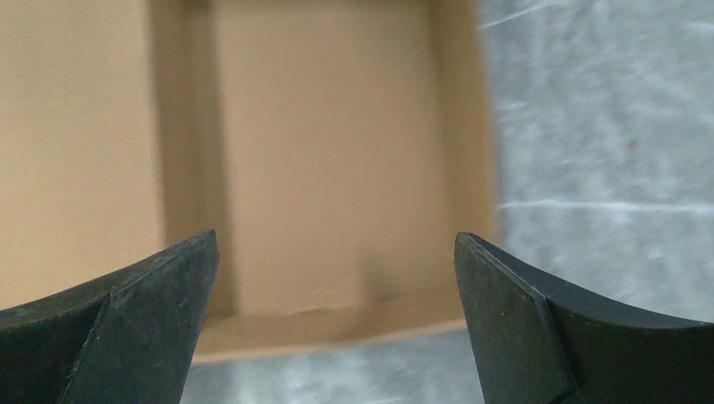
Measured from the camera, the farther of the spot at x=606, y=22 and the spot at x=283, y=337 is the spot at x=606, y=22.
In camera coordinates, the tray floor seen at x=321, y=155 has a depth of 29.6 cm.
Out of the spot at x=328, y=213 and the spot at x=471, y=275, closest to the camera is the spot at x=471, y=275.
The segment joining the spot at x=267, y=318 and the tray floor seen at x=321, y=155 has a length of 12.0 cm.
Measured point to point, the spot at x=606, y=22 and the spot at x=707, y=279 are 21.6 cm apart.
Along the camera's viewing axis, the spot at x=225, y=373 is 28.6 cm out.
